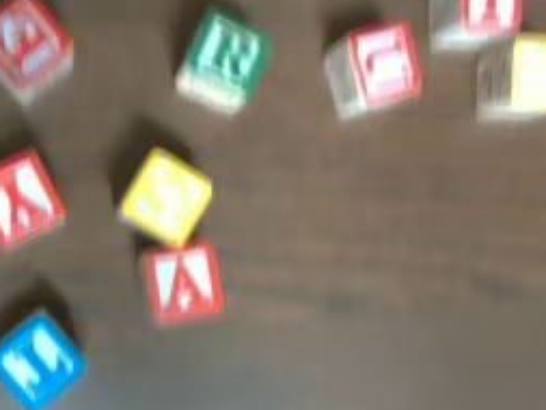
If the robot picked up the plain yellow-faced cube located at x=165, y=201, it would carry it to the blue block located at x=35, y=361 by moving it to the left in the frame.
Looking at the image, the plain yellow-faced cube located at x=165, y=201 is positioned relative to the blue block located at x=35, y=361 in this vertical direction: up.
